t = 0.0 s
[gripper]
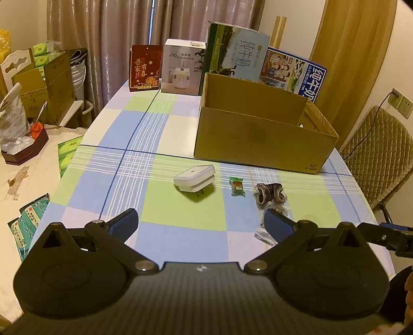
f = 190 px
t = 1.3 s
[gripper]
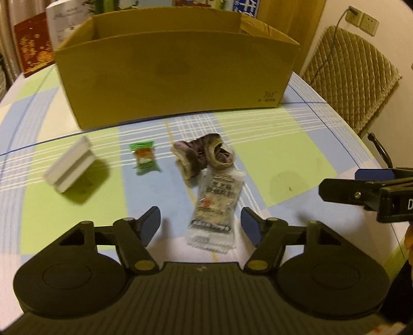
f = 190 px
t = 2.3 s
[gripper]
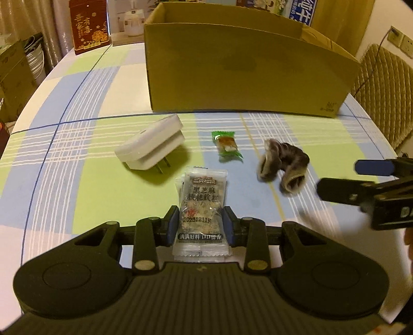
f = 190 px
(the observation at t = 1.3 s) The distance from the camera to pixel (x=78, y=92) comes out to 19.5 cm.
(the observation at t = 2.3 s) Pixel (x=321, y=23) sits 52.3 cm from the camera.
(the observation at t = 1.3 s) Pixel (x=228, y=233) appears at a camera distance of 16.3 cm.
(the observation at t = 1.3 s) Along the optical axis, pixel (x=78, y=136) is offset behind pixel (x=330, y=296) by 20.3 cm.
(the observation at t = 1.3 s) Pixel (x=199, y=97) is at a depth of 26.7 cm.
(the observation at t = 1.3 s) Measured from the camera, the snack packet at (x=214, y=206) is 17.6 cm away.
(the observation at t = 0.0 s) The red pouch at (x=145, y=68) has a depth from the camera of 58.6 cm.
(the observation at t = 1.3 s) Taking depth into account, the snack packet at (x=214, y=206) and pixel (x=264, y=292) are 12.9 cm apart.
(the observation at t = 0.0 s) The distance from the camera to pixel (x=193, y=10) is 112.2 cm.
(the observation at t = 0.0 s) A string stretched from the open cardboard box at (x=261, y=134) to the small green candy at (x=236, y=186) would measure 11.8 cm.
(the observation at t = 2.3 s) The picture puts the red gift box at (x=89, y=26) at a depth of 35.3 cm.
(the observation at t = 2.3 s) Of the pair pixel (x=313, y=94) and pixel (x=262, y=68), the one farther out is pixel (x=313, y=94).
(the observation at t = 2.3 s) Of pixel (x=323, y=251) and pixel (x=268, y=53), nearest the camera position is pixel (x=323, y=251).
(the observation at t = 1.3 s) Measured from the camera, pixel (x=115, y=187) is 20.1 cm away.
